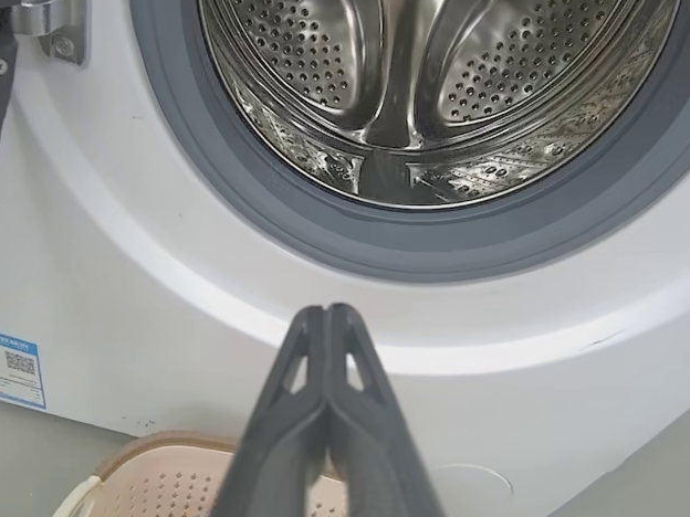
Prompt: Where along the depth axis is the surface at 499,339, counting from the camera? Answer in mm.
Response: Close to 429 mm.

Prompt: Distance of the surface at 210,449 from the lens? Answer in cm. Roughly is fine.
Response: 45 cm from the camera.

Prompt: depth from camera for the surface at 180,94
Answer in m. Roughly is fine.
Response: 0.34 m from the camera.

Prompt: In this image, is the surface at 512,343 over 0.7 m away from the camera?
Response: No.

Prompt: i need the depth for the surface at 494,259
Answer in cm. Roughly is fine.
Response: 38 cm or so.

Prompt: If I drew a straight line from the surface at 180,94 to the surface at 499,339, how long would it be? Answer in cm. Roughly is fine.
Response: Roughly 29 cm in a straight line.

